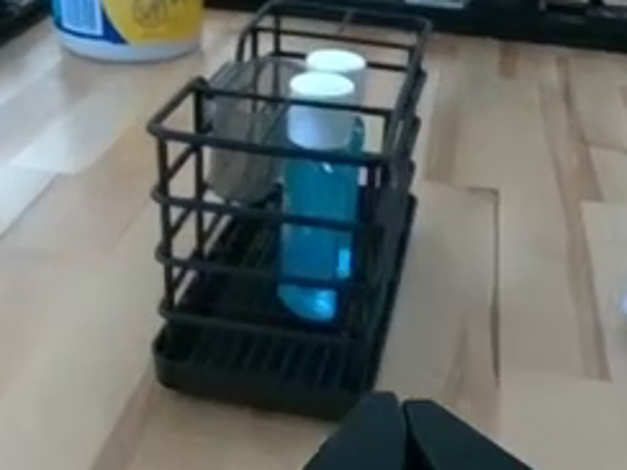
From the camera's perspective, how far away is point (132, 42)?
2.077 feet

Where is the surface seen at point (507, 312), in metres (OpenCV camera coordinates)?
(0.090, 0.036, 0.384)

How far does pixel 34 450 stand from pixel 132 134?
270 mm

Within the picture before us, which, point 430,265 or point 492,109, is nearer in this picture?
point 430,265

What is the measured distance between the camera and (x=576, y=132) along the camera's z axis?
570mm

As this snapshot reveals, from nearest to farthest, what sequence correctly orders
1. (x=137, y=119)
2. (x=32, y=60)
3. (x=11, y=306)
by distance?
(x=11, y=306) < (x=137, y=119) < (x=32, y=60)

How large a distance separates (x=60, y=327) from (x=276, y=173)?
0.115 metres

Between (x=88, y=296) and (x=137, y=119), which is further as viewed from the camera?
(x=137, y=119)

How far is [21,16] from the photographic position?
0.685 m

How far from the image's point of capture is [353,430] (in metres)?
0.093

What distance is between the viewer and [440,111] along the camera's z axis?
0.590 m

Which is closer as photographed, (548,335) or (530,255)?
(548,335)

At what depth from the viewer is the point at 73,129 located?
1.738 feet

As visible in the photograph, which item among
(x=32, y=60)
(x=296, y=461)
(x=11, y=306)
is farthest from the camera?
(x=32, y=60)

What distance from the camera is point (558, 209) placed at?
47.1cm

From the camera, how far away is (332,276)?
12.64 inches

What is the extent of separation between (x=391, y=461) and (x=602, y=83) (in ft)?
2.077

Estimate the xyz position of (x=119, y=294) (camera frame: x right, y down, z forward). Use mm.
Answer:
(-88, 27, 381)

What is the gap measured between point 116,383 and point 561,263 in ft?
0.750

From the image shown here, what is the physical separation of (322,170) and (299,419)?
0.312 ft

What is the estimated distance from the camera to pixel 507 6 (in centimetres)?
70.8

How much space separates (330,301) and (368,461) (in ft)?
0.803

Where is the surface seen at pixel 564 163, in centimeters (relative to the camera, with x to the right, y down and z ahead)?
(15.8, -4.5, 52.7)
